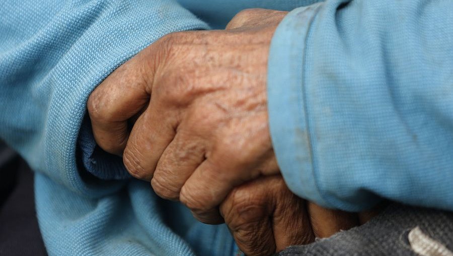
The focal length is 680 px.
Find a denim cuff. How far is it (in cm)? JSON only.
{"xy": [291, 103], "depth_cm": 40.6}
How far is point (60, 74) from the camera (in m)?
0.49
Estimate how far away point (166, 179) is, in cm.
46.9
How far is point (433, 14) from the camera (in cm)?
41.1
